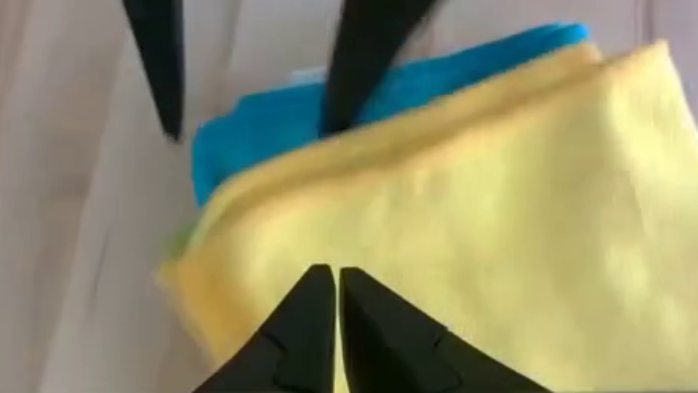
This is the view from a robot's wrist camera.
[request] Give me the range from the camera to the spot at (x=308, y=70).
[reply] 219 mm.
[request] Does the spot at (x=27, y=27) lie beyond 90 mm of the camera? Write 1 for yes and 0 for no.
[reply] 1
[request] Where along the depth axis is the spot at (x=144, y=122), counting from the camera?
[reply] 205 mm.
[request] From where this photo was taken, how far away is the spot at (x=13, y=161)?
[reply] 195 mm.
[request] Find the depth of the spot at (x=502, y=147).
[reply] 148 mm.
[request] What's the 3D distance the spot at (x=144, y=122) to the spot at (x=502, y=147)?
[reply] 140 mm.
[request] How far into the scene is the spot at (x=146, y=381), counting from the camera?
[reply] 186 mm.
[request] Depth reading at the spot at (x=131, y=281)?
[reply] 192 mm.
